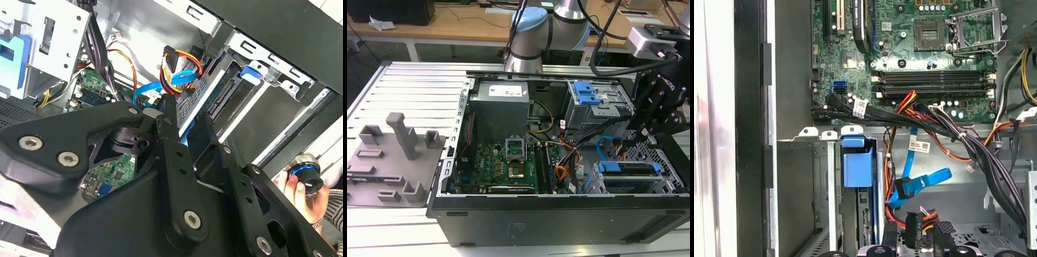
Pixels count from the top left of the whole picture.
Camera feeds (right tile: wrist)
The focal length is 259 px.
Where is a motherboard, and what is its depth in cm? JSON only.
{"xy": [921, 40], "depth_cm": 34.6}
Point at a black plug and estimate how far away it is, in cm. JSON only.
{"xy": [911, 225], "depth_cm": 18.0}
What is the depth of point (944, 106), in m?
0.339
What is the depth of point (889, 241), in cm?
13.2
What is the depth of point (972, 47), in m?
0.344
